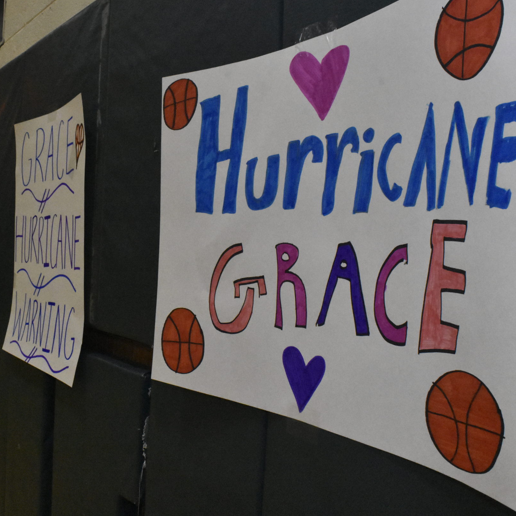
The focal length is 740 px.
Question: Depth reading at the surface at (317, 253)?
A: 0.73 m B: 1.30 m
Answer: B

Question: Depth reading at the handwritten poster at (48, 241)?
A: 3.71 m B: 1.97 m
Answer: B

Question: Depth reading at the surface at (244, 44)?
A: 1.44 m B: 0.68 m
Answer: A

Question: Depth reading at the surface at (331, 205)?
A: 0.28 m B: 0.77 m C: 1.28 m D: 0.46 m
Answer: C

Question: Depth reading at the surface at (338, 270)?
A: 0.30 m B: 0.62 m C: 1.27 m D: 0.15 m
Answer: C

